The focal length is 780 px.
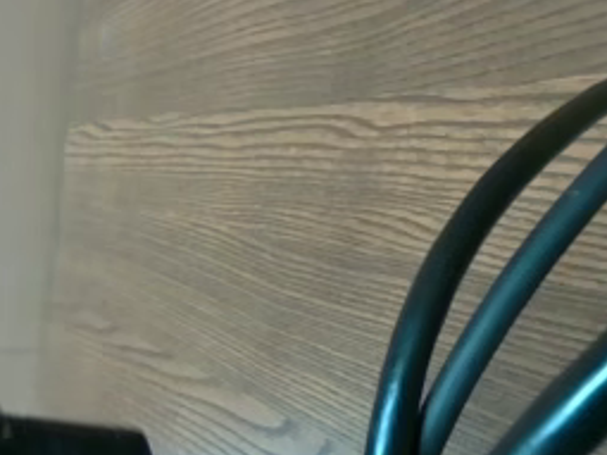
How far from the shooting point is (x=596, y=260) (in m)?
0.247

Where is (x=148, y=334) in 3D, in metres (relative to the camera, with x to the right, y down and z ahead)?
(-0.109, 0.077, 0.570)

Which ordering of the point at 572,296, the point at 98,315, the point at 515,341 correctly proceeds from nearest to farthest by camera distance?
the point at 572,296 < the point at 515,341 < the point at 98,315

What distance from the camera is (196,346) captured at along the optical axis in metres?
0.500

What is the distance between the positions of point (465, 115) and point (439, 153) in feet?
0.068

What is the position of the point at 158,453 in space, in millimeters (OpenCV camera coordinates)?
(-97, 154, 537)

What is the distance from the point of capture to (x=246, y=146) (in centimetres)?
46.6

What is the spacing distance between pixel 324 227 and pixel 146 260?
0.762ft

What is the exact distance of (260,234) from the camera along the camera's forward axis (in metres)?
0.443

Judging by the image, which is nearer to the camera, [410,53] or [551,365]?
[551,365]

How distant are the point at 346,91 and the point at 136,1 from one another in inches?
13.08

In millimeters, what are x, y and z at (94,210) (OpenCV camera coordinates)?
(-179, -14, 701)

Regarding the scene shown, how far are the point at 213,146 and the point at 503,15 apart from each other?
25.0 cm

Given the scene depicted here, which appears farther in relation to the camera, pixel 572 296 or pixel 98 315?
pixel 98 315

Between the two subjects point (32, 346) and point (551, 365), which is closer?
point (551, 365)

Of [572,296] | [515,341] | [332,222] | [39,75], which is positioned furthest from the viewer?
[39,75]

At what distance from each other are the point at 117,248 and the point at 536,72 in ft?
1.430

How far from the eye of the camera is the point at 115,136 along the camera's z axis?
0.668m

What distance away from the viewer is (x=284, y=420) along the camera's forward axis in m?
0.403

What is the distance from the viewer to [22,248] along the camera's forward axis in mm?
780

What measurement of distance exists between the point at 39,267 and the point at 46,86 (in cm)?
17.5

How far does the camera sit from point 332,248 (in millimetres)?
380

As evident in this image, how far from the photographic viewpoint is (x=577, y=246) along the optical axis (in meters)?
0.254
